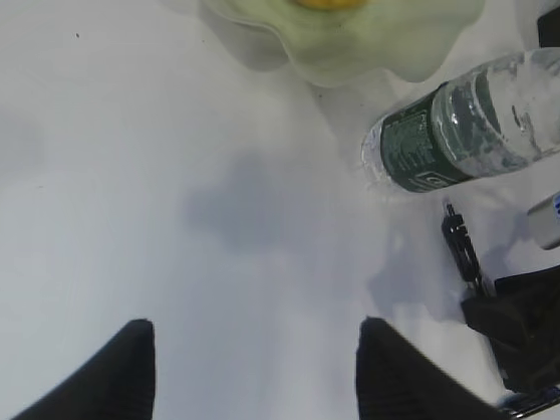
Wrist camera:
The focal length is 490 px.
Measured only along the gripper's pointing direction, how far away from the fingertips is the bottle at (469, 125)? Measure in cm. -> 16.2 cm
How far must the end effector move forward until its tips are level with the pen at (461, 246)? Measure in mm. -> 235 mm
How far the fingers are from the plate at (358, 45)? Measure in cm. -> 29.6 cm
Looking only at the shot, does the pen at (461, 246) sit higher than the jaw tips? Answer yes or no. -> Yes
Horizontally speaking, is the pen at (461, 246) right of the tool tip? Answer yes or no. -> Yes
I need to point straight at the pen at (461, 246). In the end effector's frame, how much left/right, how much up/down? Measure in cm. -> Right: 15.2 cm and down: 7.3 cm
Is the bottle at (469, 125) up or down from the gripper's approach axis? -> Up
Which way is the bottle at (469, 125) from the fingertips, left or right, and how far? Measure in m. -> Right: 0.112 m
